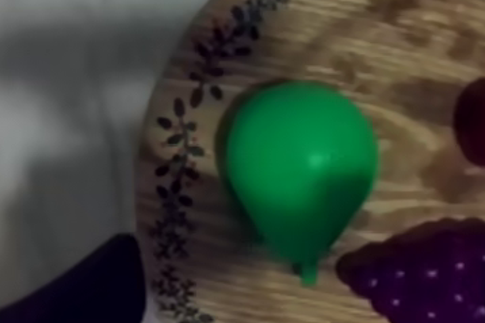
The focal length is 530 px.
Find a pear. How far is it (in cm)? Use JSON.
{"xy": [300, 171], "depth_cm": 21.6}
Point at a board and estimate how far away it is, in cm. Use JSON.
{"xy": [392, 8], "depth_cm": 27.0}
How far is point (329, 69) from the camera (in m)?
0.271
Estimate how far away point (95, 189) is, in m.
0.264
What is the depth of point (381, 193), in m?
0.278
